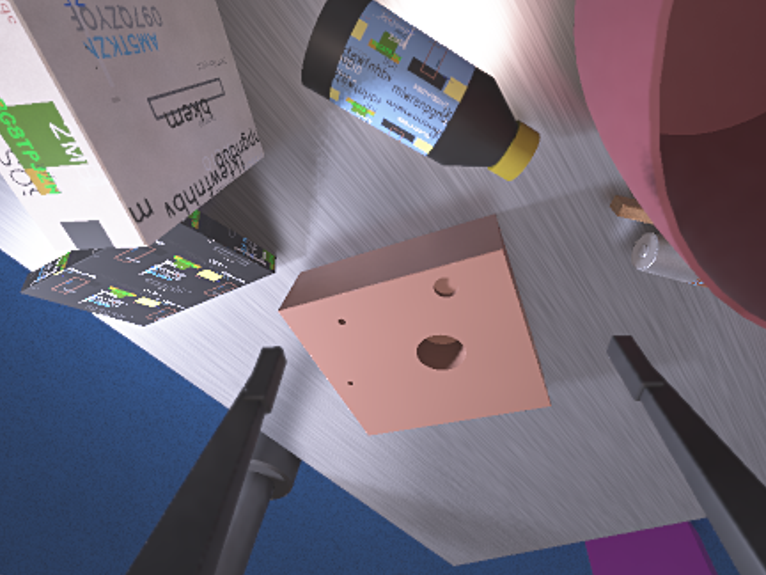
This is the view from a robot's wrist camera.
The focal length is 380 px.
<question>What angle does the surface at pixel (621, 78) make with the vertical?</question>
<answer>2°</answer>
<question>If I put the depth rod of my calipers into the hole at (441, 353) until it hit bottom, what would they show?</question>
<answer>0.026 metres</answer>
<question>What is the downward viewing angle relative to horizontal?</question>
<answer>52°</answer>
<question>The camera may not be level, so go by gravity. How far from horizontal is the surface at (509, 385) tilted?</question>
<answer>0°</answer>
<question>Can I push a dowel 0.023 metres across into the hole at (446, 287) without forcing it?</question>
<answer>nope</answer>
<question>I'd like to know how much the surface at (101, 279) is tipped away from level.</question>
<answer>29°</answer>
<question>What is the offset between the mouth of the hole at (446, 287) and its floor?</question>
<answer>0.004 metres</answer>
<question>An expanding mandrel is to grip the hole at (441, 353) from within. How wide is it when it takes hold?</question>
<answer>0.035 metres</answer>
